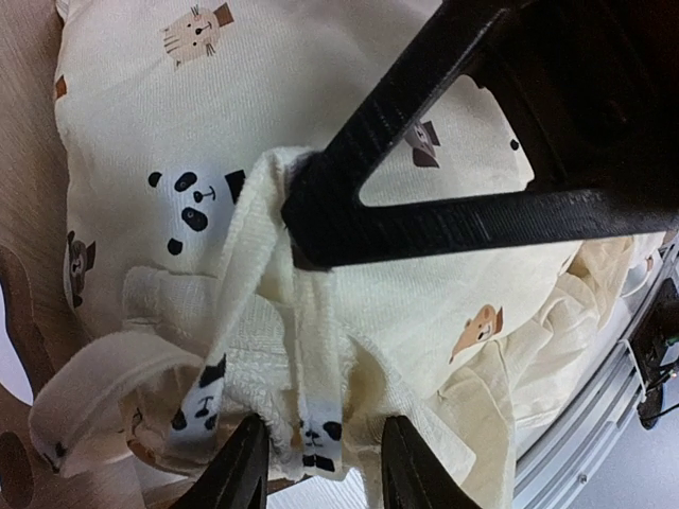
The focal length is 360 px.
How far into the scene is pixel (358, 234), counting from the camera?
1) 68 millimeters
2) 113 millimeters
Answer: 1)
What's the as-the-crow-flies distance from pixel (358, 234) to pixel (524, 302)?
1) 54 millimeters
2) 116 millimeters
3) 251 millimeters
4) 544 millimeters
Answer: 2)
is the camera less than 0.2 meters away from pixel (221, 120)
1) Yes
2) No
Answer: 1)
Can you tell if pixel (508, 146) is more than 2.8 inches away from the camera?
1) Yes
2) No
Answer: 1)
